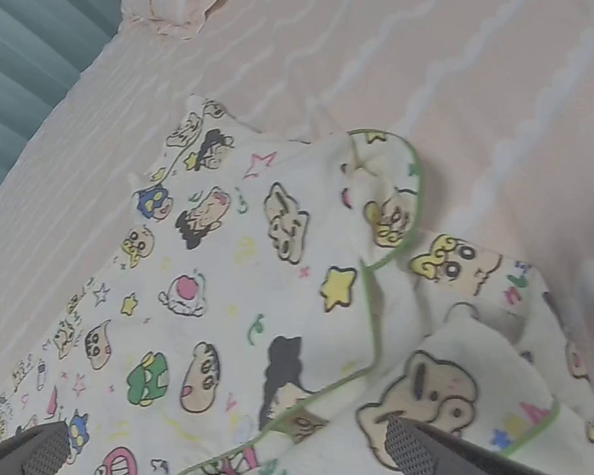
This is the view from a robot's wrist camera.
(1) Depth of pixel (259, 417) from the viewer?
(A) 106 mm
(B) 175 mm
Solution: B
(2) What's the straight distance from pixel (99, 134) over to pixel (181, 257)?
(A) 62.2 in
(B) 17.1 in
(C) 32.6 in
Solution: B
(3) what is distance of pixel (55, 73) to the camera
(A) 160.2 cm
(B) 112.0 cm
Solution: B
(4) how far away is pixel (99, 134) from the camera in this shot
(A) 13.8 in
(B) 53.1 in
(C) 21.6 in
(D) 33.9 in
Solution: C
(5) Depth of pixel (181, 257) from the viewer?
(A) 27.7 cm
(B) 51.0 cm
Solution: A
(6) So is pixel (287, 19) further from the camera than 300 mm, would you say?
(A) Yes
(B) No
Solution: A
